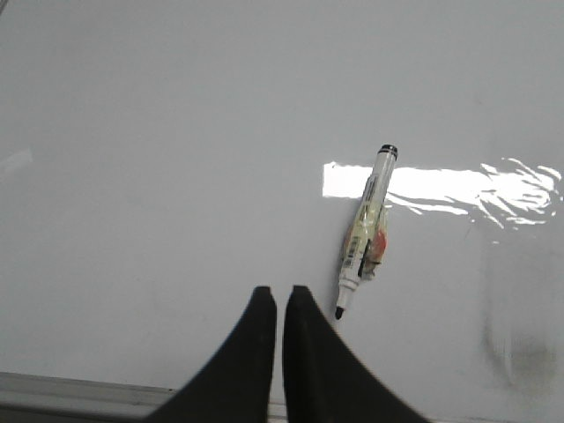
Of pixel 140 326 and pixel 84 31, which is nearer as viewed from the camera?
pixel 140 326

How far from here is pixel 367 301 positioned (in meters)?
0.315

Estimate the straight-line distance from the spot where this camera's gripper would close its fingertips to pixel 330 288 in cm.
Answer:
20.9

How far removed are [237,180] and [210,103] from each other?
0.269 ft

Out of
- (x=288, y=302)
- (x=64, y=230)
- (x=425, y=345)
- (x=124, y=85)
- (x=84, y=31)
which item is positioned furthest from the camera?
(x=84, y=31)

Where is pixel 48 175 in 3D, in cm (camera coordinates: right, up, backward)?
(-19.0, 1.5, -35.5)

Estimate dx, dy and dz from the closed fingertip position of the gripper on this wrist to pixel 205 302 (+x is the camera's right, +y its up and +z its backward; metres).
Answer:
(-0.055, -0.045, -0.196)

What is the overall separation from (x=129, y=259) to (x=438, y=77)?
312 millimetres

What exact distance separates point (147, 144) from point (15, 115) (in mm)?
120

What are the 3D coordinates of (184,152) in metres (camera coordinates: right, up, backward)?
(-0.083, 0.035, -0.367)

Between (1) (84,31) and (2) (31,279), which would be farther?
(1) (84,31)

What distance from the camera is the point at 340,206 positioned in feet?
1.143

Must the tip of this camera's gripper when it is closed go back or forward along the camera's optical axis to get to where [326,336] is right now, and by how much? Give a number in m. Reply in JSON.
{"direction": "back", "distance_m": 0.029}

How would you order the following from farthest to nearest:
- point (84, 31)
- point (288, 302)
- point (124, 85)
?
1. point (84, 31)
2. point (124, 85)
3. point (288, 302)

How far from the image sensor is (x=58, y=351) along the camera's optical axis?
296mm

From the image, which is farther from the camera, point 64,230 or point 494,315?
point 64,230

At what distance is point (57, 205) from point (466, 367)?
0.323 meters

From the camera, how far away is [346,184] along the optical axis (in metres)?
0.357

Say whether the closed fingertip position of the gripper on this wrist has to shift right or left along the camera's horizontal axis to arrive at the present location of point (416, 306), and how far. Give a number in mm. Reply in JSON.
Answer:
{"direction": "right", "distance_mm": 97}

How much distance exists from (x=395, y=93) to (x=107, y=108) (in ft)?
0.843

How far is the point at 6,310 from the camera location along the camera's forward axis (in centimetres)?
30.7

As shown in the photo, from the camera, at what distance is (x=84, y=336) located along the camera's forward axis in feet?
0.985

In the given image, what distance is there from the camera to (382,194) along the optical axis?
32.8 centimetres

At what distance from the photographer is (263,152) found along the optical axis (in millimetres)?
369

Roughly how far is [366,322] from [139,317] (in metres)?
0.159

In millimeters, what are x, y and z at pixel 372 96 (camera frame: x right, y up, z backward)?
(81, 89, -395)

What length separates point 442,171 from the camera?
36.3cm
